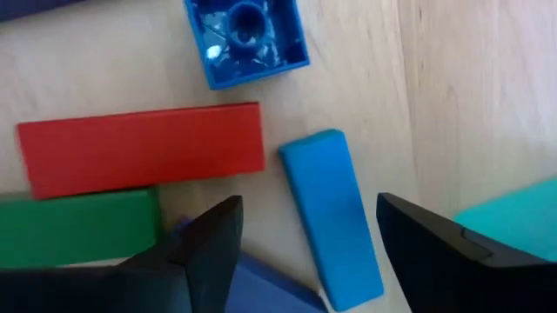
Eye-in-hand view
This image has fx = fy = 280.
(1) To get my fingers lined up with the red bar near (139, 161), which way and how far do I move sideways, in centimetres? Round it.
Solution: 6 cm left
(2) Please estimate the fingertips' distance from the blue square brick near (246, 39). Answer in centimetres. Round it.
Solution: 6 cm
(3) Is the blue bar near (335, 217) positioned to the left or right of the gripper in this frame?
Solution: Right
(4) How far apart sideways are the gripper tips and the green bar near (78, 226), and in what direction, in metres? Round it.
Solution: 0.08 m left
